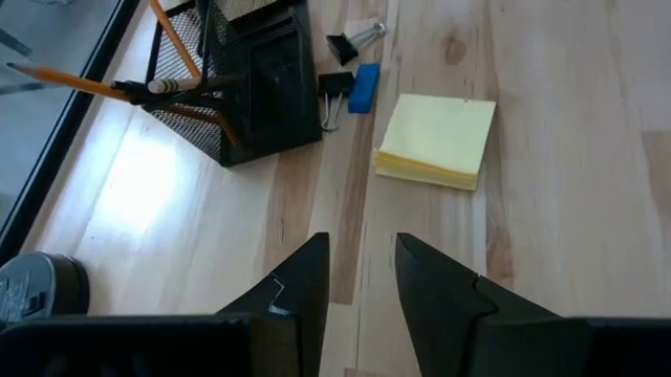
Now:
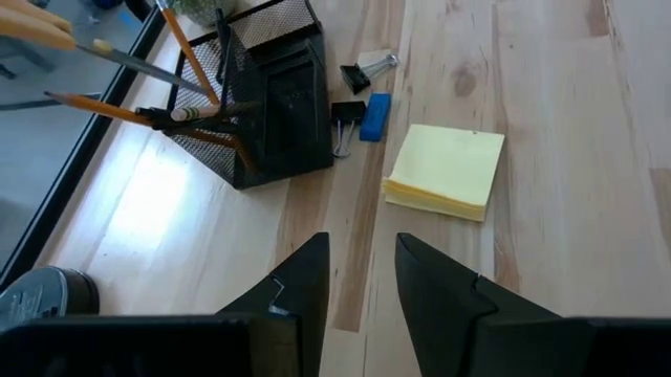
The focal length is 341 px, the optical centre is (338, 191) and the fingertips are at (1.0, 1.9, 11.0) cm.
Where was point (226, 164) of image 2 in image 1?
[212, 141]
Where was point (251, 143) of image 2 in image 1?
[236, 119]
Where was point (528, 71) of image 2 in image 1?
[520, 36]
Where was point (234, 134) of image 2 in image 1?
[217, 109]
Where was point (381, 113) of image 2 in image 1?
[369, 84]
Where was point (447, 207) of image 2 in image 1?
[439, 177]
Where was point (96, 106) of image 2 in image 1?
[73, 80]
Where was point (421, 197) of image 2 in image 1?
[413, 168]
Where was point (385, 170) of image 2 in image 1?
[375, 141]
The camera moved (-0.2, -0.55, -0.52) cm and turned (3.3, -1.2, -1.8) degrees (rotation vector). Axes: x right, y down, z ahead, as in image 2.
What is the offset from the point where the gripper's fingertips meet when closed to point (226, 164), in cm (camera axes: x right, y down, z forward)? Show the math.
Match in image 1: (212, 141)
Lens distortion: small
Without the rotation = (212, 141) rotated by (-3.3, 1.2, 1.8) degrees = (222, 157)
Shift in y = 157 - 164 = -7 px, too small to triangulate
Estimated depth ≈ 30.5 cm
Right of the camera = (x - centre x) × depth / focal length = (226 - 338) × 30.5 / 341 = -10.0 cm
Down from the camera = (y - centre y) × depth / focal length = (164 - 191) × 30.5 / 341 = -2.4 cm
From the fingertips = (right, down, depth) - fingertips = (-10.0, -2.4, 30.5) - (1.0, 1.9, 11.0) = (-11.0, -4.3, 19.5) cm
Is that point where the fingertips would close? no
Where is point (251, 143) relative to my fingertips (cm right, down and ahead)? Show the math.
Match in image 1: (236, 119)
Lens distortion: small
Without the rotation = (236, 119) rotated by (-3.3, 1.2, 1.8) degrees = (247, 137)
Shift in y = 137 - 143 = -6 px, too small to triangulate
Estimated depth ≈ 29.1 cm
Right of the camera = (x - centre x) × depth / focal length = (251 - 338) × 29.1 / 341 = -7.4 cm
Down from the camera = (y - centre y) × depth / focal length = (143 - 191) × 29.1 / 341 = -4.1 cm
From the fingertips = (right, down, depth) - fingertips = (-7.4, -4.1, 29.1) - (1.0, 1.9, 11.0) = (-8.4, -6.0, 18.1) cm
Is that point where the fingertips would close? no
